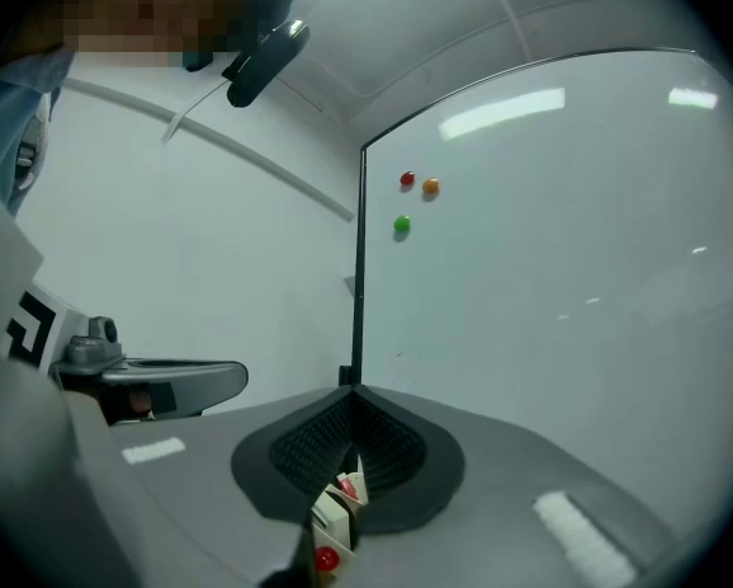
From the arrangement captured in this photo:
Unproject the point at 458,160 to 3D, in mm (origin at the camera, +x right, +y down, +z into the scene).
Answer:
(152, -219, 261)

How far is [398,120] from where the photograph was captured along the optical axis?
1376 mm

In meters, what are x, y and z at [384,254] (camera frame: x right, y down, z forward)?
(0.031, -0.065, 0.314)

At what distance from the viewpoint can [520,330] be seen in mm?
166

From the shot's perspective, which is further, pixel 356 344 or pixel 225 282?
pixel 225 282

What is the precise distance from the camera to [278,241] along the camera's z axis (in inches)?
35.90

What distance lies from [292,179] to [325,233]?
0.394 meters

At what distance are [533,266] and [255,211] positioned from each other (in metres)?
1.076

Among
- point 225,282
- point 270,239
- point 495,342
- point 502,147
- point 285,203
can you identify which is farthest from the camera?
point 285,203

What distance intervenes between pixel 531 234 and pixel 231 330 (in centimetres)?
90.7

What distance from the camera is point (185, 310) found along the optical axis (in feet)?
1.813

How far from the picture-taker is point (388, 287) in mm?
291

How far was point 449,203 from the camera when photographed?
25.7 centimetres

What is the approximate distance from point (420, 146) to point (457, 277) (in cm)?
29.6

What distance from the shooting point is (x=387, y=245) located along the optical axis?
1.032 ft

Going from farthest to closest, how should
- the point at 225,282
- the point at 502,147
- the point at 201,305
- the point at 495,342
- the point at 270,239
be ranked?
the point at 270,239 → the point at 225,282 → the point at 201,305 → the point at 502,147 → the point at 495,342

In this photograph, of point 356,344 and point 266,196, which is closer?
point 356,344

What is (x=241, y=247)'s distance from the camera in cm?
76.5

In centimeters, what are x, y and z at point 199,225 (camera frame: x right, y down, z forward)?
(-71.2, -29.4, 63.5)

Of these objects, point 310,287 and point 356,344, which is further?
point 310,287

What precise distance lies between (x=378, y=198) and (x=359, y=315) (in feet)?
0.773

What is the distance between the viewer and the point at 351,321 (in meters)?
1.160

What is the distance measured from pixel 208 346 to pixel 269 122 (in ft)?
4.446
